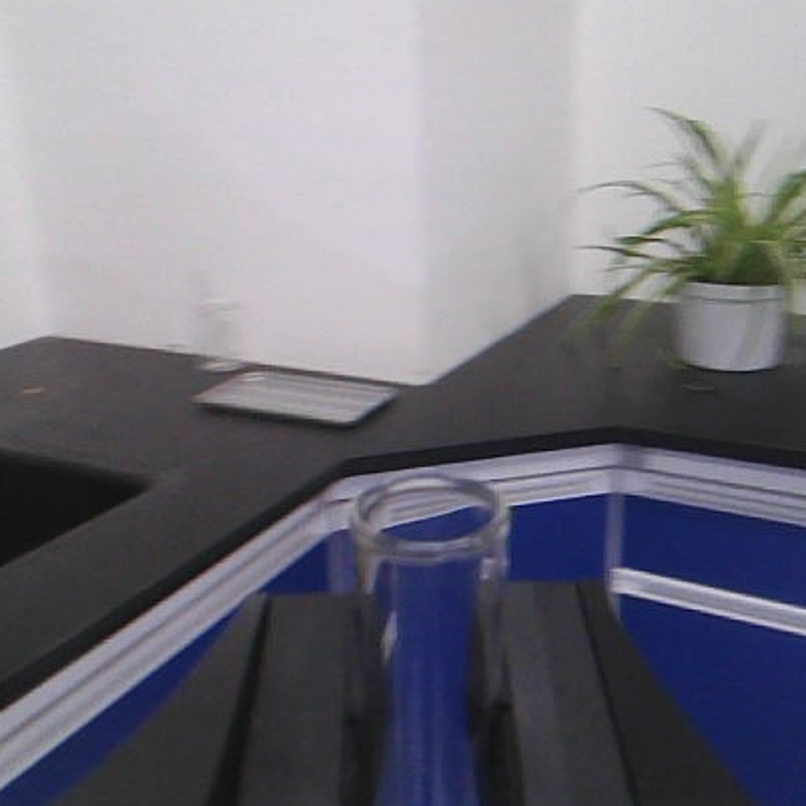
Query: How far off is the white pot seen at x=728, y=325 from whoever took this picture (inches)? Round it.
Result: 56 in
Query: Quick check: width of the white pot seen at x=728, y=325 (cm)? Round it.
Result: 15 cm
